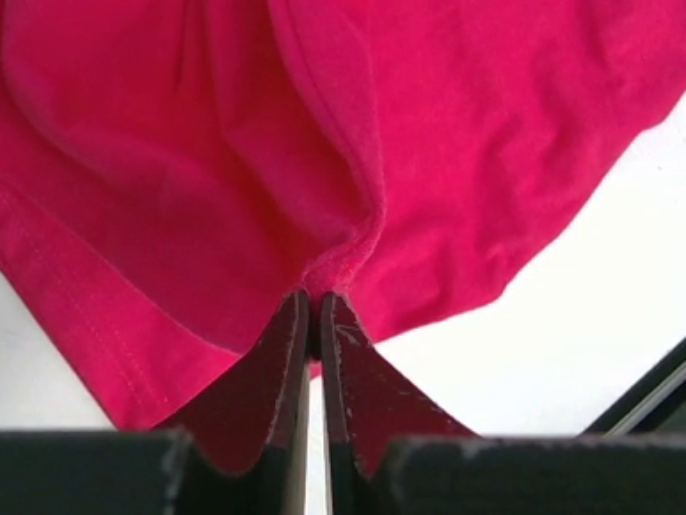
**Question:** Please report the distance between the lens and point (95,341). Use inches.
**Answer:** 11.2 inches

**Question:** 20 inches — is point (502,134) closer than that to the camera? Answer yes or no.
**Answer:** Yes

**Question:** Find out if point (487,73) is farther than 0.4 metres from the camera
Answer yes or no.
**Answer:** No

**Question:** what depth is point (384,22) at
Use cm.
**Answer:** 27.5 centimetres

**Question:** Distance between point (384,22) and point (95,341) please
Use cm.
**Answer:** 17.5 centimetres

